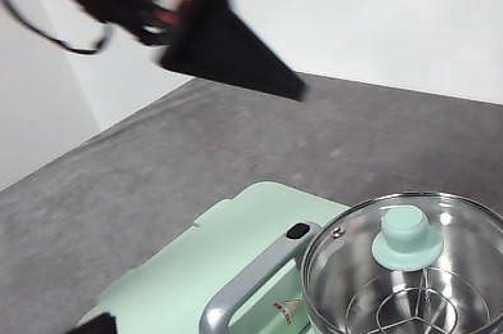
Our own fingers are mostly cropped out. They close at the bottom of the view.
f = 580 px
At what distance from the camera does the chrome handle at (290,247) appear? Round it. Tell me briefly.
Answer: 0.48 meters.
So is the chrome handle at (290,247) left of the fingers, or right of them? Tell me briefly.
Answer: Left!
Quick one: lateral offset from the jaws to the lid at (436,251)? Round it. Tell me briefly.
Answer: Best guess: 0.08 meters right.
What's the approach distance from the fingertips to the lid at (436,251)? Round it. Tell me briefly.
Answer: Close to 0.25 meters.
